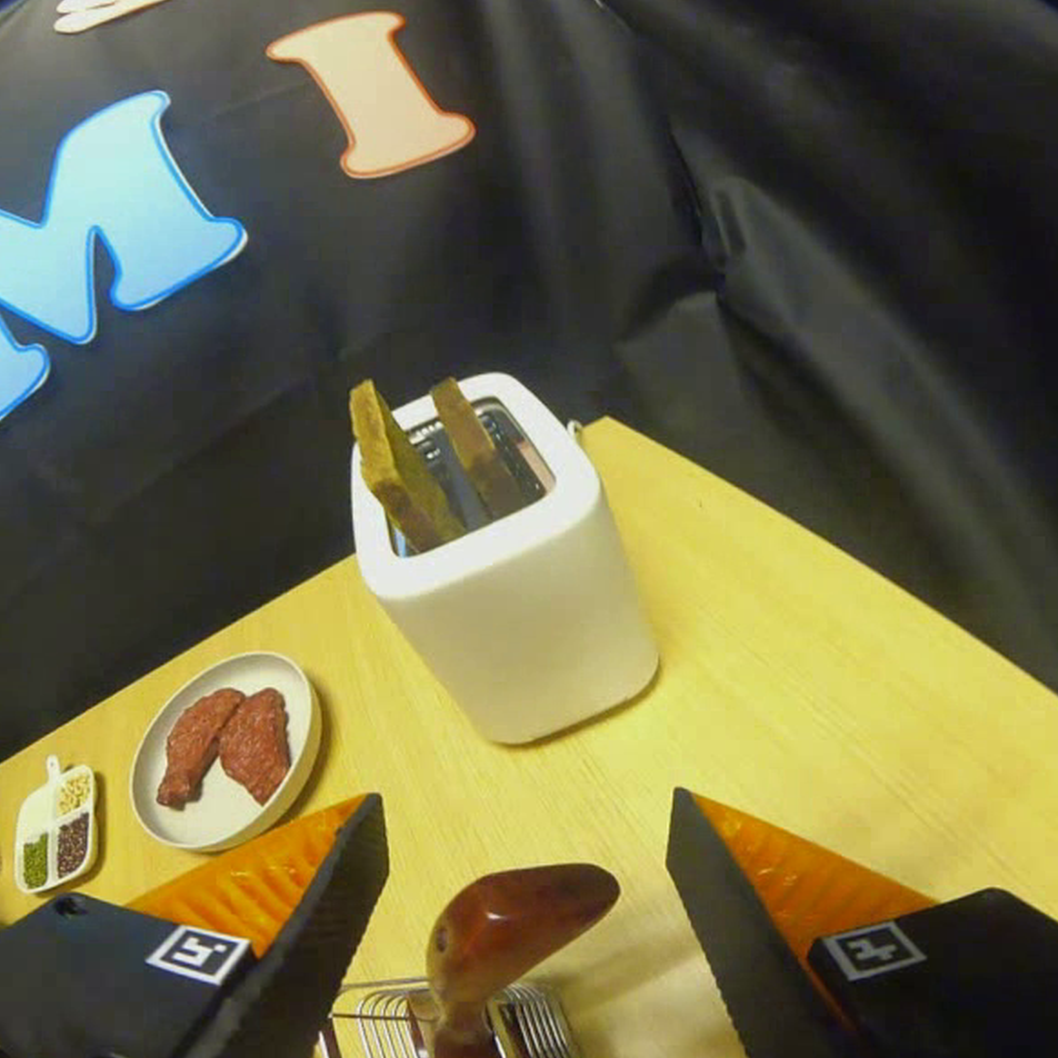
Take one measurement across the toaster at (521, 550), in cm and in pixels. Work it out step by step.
Real size ~ 11.1 cm
Edge pixels: (384, 608), (611, 513)
Apparent size = sqrt((611 - 384)**2 + (608 - 513)**2) = 246 px
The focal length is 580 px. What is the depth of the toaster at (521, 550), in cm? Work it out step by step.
Distance from the camera = focal length * real size / apparent size = 580 * 11.1 / 246 = 26.2 cm
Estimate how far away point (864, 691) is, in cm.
27.9
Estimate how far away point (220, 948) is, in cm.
6.1
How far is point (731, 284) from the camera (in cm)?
67.3
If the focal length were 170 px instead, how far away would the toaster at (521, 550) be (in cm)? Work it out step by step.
Distance from the camera = focal length * real size / apparent size = 170 * 11.1 / 246 = 7.7 cm
